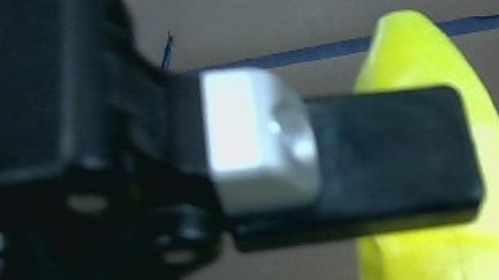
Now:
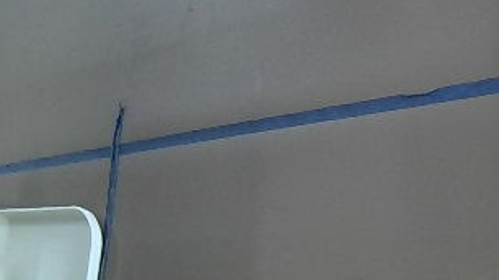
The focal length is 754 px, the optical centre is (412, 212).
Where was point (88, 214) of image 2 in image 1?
hidden
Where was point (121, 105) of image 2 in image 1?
[170, 32]
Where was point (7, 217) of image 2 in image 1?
hidden
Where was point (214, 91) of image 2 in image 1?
[268, 17]
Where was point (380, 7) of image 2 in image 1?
out of view
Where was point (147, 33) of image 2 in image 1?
out of view
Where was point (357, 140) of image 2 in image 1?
hidden
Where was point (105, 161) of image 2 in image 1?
hidden
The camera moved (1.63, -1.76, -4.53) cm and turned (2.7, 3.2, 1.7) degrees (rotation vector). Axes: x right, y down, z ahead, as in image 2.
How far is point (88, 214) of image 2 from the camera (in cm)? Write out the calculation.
Match in image 1: hidden, so can't triangulate
Estimated depth ≈ 62.5 cm
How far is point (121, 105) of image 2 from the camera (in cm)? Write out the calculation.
Match in image 1: (170, 32)
Lens distortion: small
Without the rotation = (170, 32) rotated by (-2.7, -3.2, -1.7) degrees = (121, 74)
Disparity in y = 74 − 105 = -31 px
Pixels from centre = 74 − 212 = -138 px
Depth = (focal length × move down − pixels from centre × move ahead) ÷ disparity = (754 × (-1.76) − (-138) × (-4.53)) ÷ (-31) = (-1327.04 − 625.14) ÷ (-31) = -1952.18 ÷ (-31) = 63.0 cm
